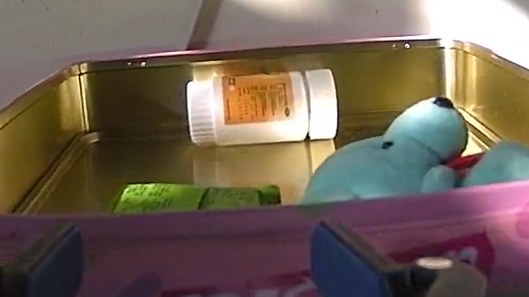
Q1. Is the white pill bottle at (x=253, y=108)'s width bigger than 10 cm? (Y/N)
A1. N

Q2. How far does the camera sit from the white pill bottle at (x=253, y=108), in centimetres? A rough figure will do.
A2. 44

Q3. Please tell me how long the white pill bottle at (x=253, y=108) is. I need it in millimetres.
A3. 108

